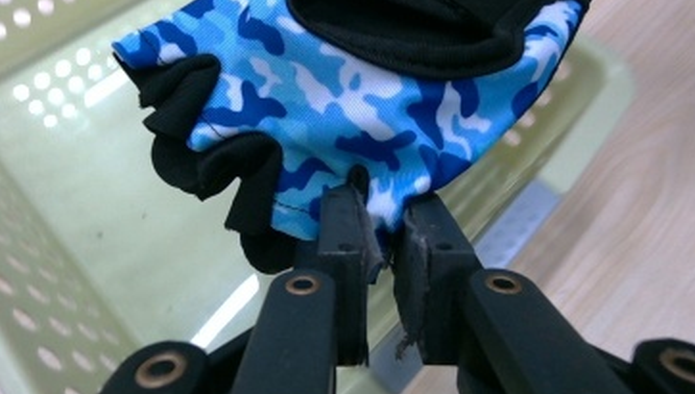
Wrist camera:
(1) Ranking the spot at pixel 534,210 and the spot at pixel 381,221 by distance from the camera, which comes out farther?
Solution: spot at pixel 534,210
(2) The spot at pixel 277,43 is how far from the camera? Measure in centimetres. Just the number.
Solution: 8.2
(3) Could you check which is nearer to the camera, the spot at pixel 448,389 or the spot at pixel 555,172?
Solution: spot at pixel 555,172
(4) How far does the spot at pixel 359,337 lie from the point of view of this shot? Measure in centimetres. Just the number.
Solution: 7.4
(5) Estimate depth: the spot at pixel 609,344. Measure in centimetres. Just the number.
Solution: 18.9
